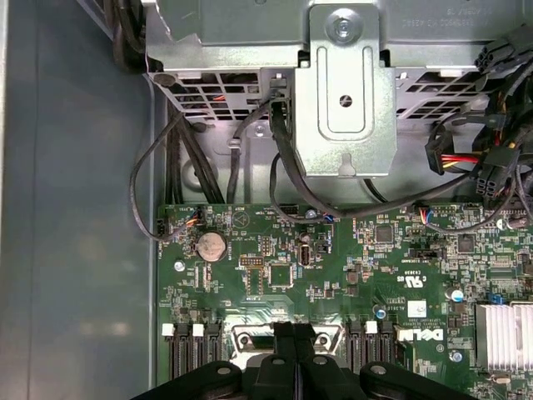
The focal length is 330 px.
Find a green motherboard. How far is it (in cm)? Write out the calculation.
Position in the image: (391, 291)
Endpoints: (157, 290), (508, 306)
Apparent span = sqrt((508 - 157)**2 + (306 - 290)**2) = 351 px
Actual span ~ 24.5 cm
Depth = focal length * actual span / apparent span = 330 * 24.5 / 351 = 23.0 cm
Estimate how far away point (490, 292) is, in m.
0.231
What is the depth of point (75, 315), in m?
0.144
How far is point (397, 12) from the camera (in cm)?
15.8
